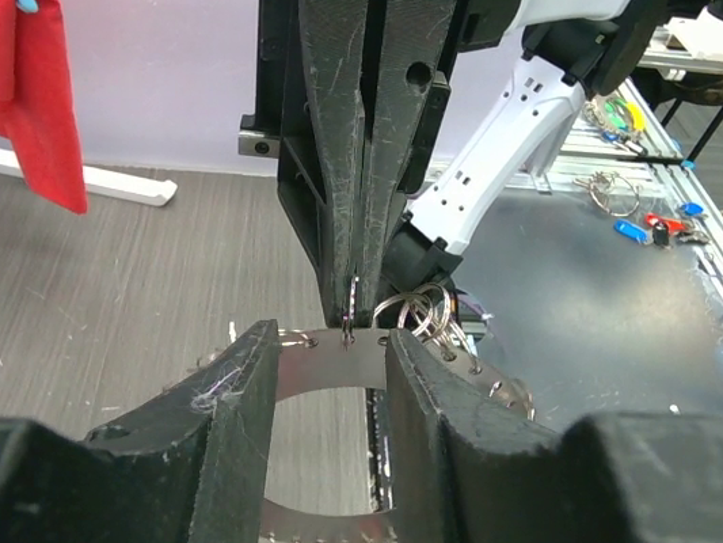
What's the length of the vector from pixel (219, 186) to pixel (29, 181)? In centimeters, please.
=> 26.8 cm
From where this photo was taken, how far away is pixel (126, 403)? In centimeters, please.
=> 53.1 cm
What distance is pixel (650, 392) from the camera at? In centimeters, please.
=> 63.7 cm
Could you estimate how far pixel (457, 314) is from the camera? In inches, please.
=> 26.2 in
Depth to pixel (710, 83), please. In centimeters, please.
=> 132.0 cm
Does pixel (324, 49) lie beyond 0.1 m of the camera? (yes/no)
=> yes
